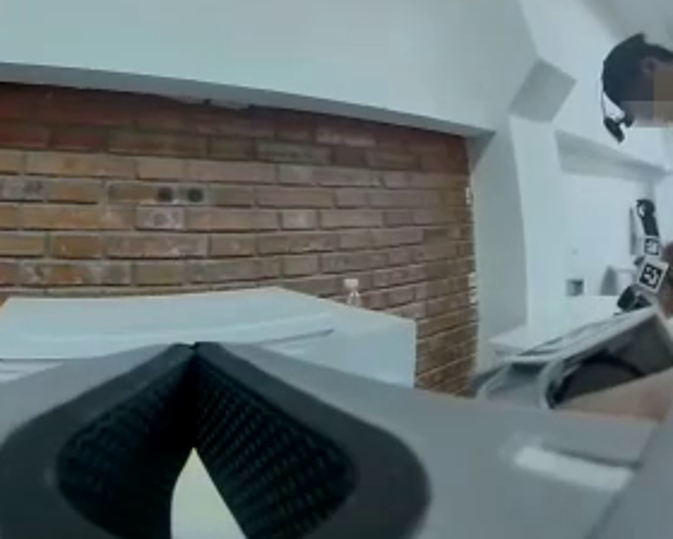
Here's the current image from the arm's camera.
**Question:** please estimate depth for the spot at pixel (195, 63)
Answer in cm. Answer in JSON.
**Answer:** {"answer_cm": 62.1}

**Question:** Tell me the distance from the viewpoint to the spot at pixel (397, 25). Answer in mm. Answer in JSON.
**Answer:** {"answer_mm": 1001}

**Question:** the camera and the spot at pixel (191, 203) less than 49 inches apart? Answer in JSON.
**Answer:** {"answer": true}

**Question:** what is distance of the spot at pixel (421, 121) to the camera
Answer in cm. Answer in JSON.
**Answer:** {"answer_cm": 110.9}

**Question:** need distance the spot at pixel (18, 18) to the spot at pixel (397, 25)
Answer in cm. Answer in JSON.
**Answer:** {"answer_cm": 104.7}

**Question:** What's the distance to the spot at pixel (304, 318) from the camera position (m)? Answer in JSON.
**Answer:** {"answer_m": 0.427}

